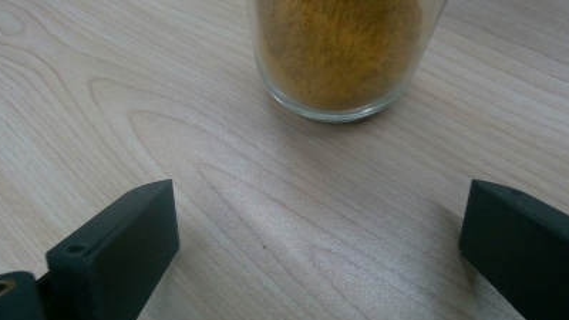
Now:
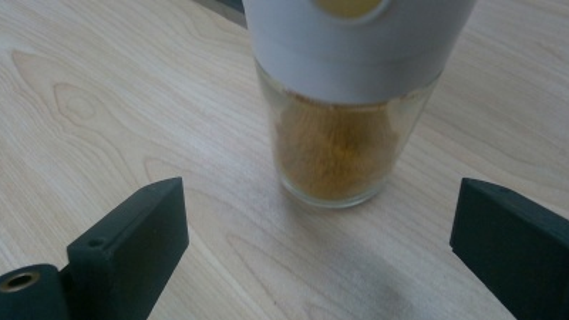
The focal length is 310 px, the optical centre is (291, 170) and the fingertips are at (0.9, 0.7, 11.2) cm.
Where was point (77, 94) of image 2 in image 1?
[1, 8]
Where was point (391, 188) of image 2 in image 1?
[411, 100]
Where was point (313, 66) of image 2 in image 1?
out of view
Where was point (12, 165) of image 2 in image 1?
out of view
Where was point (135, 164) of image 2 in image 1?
[77, 85]
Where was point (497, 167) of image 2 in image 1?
[543, 73]
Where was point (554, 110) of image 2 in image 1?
out of view
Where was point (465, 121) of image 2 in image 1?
[498, 23]
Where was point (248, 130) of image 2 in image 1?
[224, 42]
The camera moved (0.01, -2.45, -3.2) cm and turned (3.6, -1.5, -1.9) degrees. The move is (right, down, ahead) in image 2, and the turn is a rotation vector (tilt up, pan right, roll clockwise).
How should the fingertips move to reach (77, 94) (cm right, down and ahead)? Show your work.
Same point in image 1: (1, 8)
Lens distortion: small
Corrected for the turn = (1, 8) rotated by (-3.6, 1.5, 1.9) degrees = (29, 27)
Disparity in y = 27 - 94 = -67 px
Pixels from centre = 27 - 170 = -143 px
Depth = (focal length * move down - pixels from centre * move ahead) / disparity = (310 * (-2.45) - (-143) * (-3.2)) / (-67) = (-759.5 - 457.6) / (-67) = -1217.1 / (-67) = 18.2 cm
Right of the camera = (x - centre x) * depth / focal length = (77 - 291) * 18.2 / 310 = -12.6 cm
Down from the camera = (y - centre y) * depth / focal length = (94 - 170) * 18.2 / 310 = -4.5 cm
From the fingertips = (right, down, depth) - fingertips = (-12.6, -4.5, 18.2) - (0.9, 0.7, 11.2) = (-13.5, -5.2, 7.0) cm
Between the fingers? no
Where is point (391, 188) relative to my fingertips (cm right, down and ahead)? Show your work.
Same point in image 1: (411, 100)
Lens distortion: small
Corrected for the turn = (411, 100) rotated by (-3.6, 1.5, 1.9) degrees = (421, 124)
Disparity in y = 124 - 188 = -64 px
Pixels from centre = 124 - 170 = -46 px
Depth = (focal length * move down - pixels from centre * move ahead) / disparity = (310 * (-2.45) - (-46) * (-3.2)) / (-64) = (-759.5 - 147.2) / (-64) = -906.7 / (-64) = 14.2 cm
Right of the camera = (x - centre x) * depth / focal length = (391 - 291) * 14.2 / 310 = 4.6 cm
Down from the camera = (y - centre y) * depth / focal length = (188 - 170) * 14.2 / 310 = 0.8 cm
From the fingertips = (right, down, depth) - fingertips = (4.6, 0.8, 14.2) - (0.9, 0.7, 11.2) = (3.7, 0.1, 3.0) cm
Between the fingers? no
